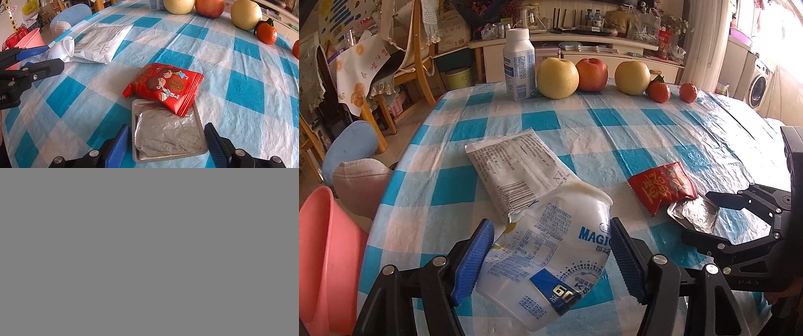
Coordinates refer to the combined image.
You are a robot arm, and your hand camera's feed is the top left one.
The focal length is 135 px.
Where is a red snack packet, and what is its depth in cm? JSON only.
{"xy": [166, 86], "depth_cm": 12.8}
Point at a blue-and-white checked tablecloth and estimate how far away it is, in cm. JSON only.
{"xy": [246, 88], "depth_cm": 15.4}
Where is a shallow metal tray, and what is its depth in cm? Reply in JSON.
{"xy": [169, 157], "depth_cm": 9.9}
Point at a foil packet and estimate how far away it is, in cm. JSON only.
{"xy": [166, 135], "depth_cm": 10.9}
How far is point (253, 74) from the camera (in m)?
0.17
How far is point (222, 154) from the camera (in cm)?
7.4
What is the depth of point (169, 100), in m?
0.12
